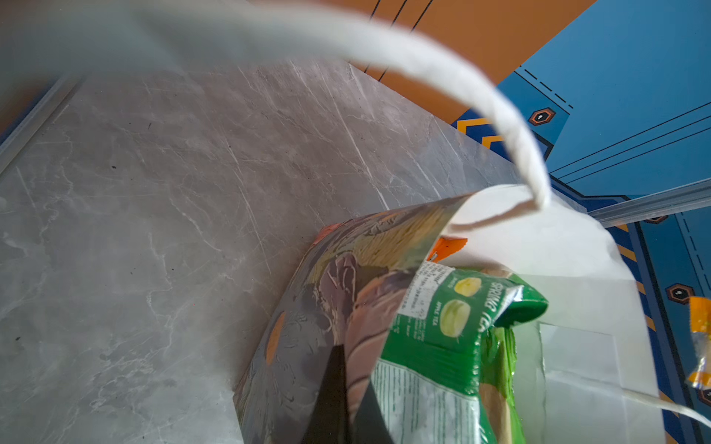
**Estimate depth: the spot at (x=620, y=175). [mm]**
667 mm

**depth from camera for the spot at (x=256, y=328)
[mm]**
296 mm

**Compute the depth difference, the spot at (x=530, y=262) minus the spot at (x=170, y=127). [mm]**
-135 mm

